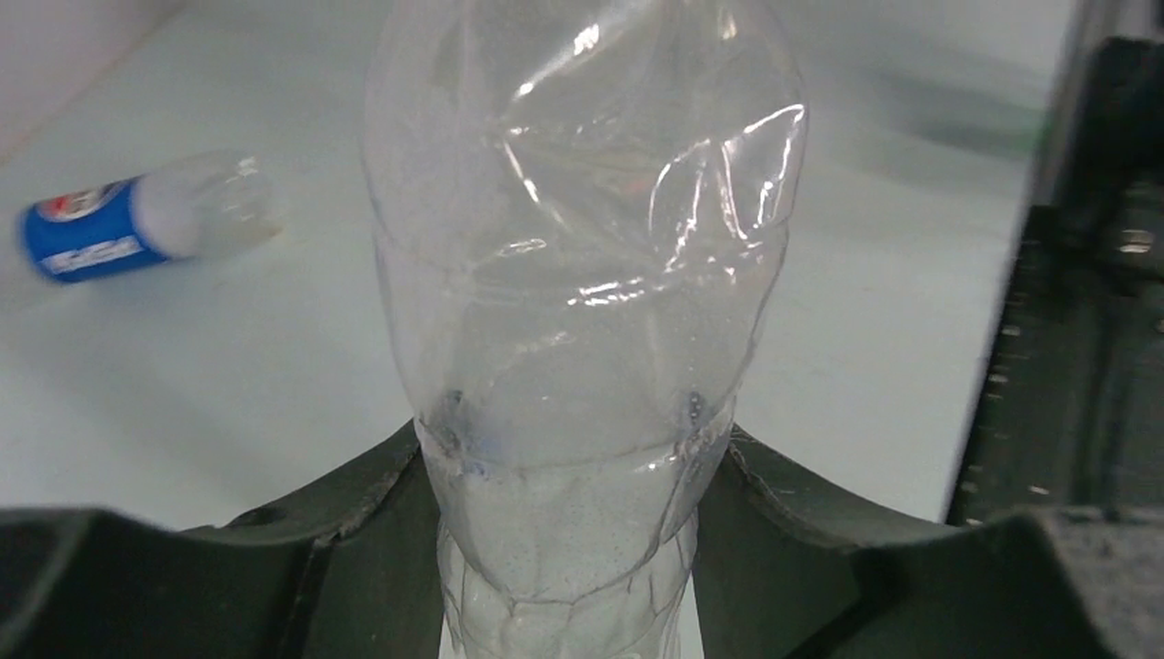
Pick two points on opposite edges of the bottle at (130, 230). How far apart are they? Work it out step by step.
Actual span ≈ 5.4 cm
Endpoints: (118, 183), (140, 268)
Span in pixels = √((140 - 118)² + (268 - 183)²) = 88 px
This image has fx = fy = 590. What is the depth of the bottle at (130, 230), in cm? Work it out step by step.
Depth = focal length × actual span / span in pixels = 590 × 5.4 / 88 = 36.2 cm
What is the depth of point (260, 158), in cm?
44.6
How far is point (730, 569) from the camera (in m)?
0.10
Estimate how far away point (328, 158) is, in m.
0.44
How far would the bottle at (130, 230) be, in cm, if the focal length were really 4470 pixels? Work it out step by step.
Depth = focal length × actual span / span in pixels = 4470 × 5.4 / 88 = 274.3 cm
